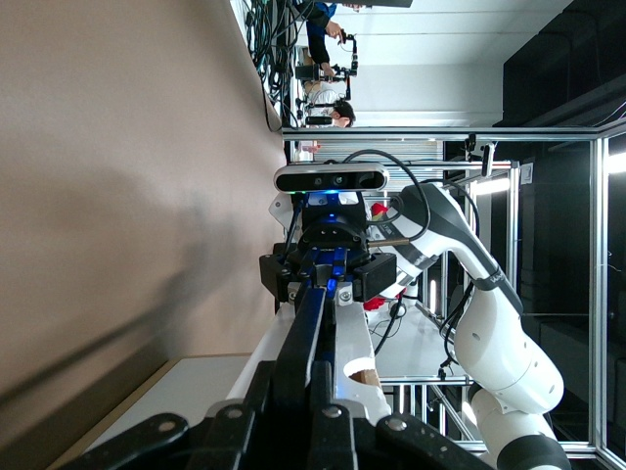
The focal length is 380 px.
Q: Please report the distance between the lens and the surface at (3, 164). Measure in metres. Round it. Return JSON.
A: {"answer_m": 0.21}
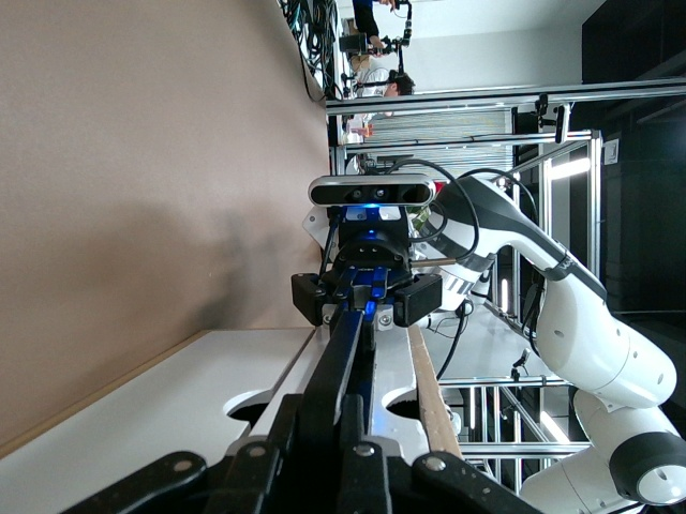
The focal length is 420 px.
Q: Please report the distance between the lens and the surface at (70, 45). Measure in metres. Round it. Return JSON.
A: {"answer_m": 0.26}
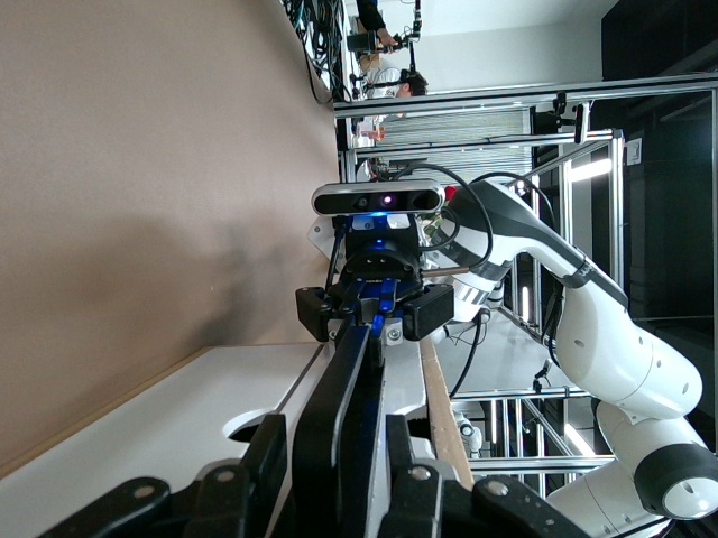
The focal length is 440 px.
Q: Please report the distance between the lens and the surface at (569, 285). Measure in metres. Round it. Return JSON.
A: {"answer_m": 0.50}
